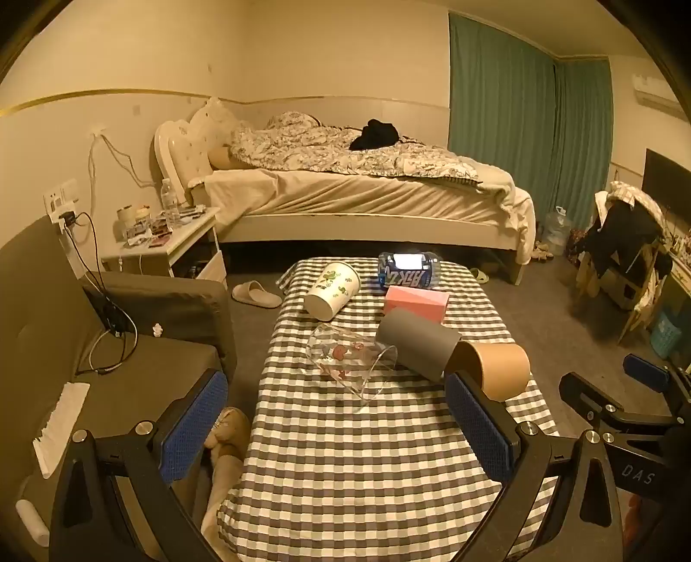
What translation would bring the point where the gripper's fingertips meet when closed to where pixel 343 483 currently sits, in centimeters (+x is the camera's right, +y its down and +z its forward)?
(0.8, 15.6, 9.3)

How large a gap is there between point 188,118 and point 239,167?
22.33 inches

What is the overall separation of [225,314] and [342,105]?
8.154 ft

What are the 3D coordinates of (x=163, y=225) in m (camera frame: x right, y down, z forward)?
(-0.742, -0.306, 0.941)

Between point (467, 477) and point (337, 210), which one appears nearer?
point (467, 477)

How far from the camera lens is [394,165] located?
121.4 cm

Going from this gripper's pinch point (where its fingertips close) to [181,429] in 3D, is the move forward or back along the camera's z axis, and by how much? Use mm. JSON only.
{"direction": "back", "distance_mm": 61}

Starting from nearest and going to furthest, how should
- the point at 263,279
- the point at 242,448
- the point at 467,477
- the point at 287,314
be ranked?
the point at 467,477 → the point at 287,314 → the point at 242,448 → the point at 263,279

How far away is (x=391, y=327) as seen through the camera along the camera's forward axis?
33.7 centimetres

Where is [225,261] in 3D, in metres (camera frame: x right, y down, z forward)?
(-0.662, -0.205, 1.487)

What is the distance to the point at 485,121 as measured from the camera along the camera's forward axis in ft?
7.115

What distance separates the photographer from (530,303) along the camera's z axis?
1.348 m

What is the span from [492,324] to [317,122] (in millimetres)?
1985

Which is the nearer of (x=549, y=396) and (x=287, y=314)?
(x=287, y=314)

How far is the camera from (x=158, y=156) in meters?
0.975

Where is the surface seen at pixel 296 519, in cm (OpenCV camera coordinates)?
(-3.8, 21.6, 18.8)

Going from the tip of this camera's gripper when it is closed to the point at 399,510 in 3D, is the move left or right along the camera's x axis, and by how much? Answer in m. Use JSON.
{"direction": "right", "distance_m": 0.063}

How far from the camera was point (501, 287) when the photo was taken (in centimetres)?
147.8

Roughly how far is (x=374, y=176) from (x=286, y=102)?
70.01 inches

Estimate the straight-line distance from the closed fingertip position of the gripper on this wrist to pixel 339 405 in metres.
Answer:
0.200

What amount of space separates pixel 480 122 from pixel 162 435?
3357 mm

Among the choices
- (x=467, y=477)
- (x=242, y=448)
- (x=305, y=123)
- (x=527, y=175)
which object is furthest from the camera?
(x=527, y=175)

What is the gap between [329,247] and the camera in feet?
5.663

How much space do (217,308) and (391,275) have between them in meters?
0.448

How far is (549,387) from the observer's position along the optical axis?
0.847 meters

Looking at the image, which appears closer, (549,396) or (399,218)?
(549,396)

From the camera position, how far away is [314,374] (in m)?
0.345
